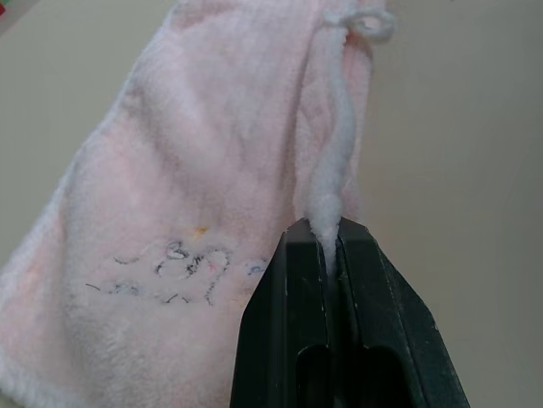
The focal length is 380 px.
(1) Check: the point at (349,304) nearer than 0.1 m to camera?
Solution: yep
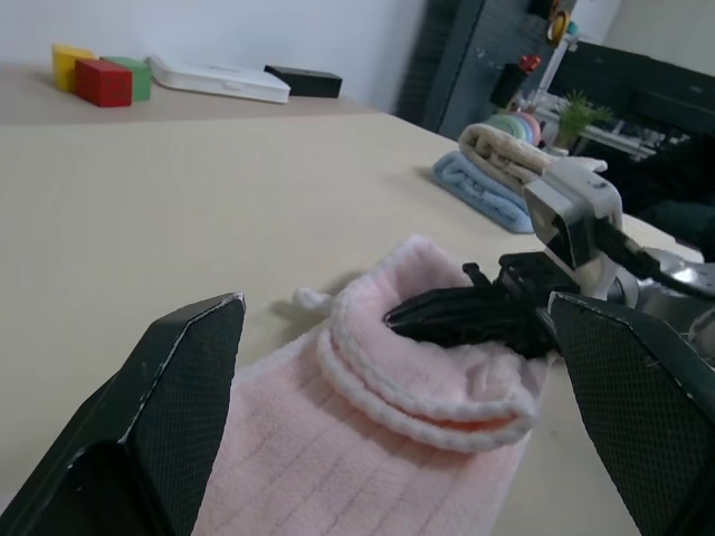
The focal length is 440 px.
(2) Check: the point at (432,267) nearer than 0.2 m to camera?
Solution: nope
